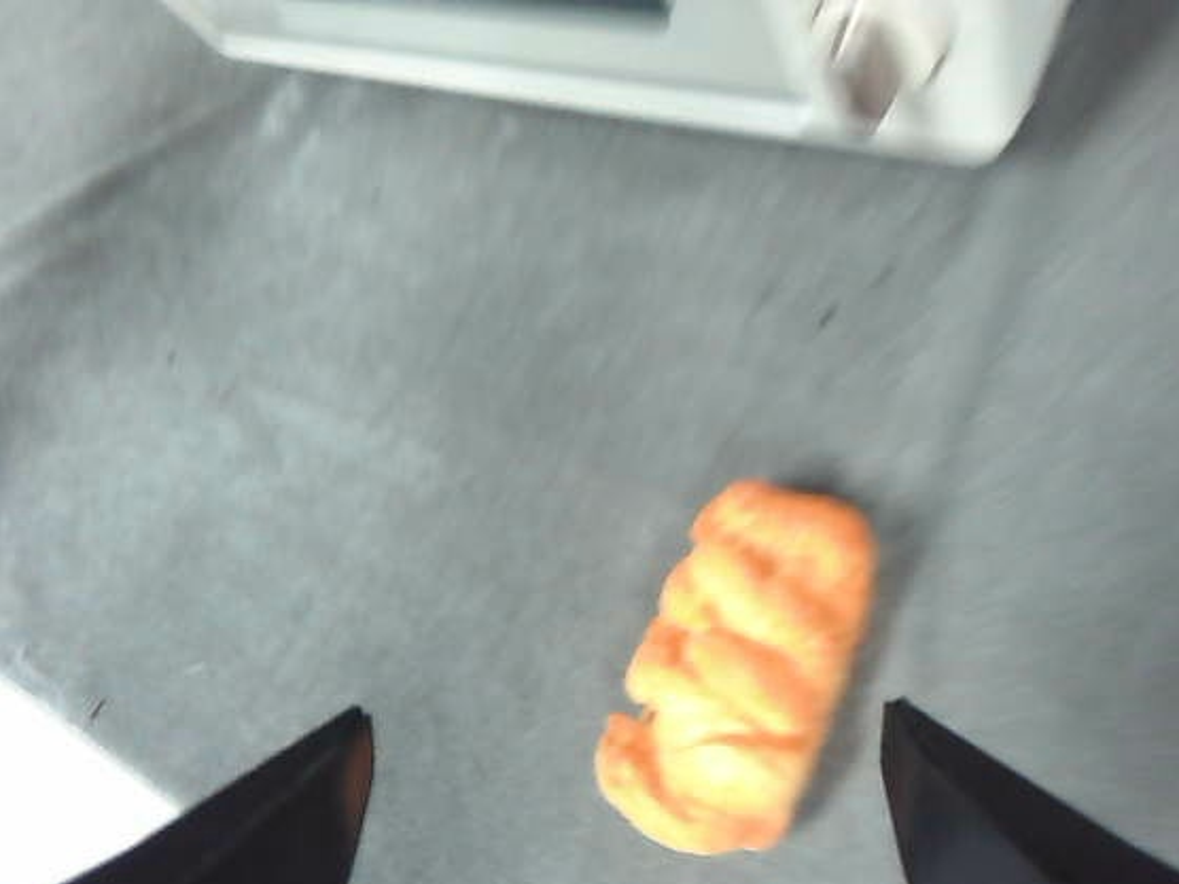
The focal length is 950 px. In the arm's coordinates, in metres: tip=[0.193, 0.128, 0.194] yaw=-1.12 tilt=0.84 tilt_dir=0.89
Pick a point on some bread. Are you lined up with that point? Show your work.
Bread: at (741, 664)
Where the gripper would land if lowered vertically: (891, 817)
Offset right in the picture: about -0.030 m
Offset up in the picture: about 0.038 m
Picture right, in the arm's axes = (cos(yaw), sin(yaw)) = (cos(-1.12), sin(-1.12)) = (0.436, -0.900)
Picture up, in the arm's axes = (-sin(yaw), cos(yaw)) = (0.900, 0.436)
Move = offset right * picture right + offset up * picture up = -0.030 * (0.436, -0.900) + 0.038 * (0.900, 0.436) = (0.021, 0.044) m
Goal = tip + move = (0.193, 0.128) + (0.021, 0.044) = (0.214, 0.172) m
Length of the move = sqrt(0.021^2 + 0.044^2) = 0.049 m
Lined up (within 0.02 m)? 0.049 >= 0.02, so no
